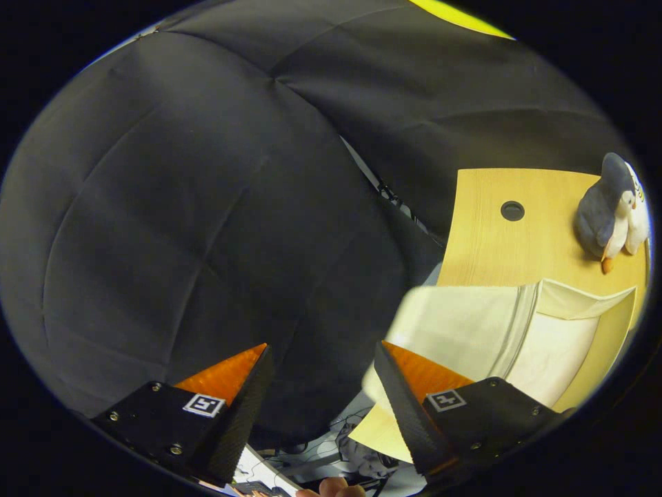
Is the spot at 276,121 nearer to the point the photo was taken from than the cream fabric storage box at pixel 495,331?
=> nope
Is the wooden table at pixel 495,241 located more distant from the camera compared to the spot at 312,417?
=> nope
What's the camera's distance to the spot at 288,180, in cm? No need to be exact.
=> around 56 cm
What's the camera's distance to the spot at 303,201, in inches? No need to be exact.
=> around 24 in
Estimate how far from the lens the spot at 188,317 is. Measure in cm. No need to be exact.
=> around 45 cm
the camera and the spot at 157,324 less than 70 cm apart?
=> yep
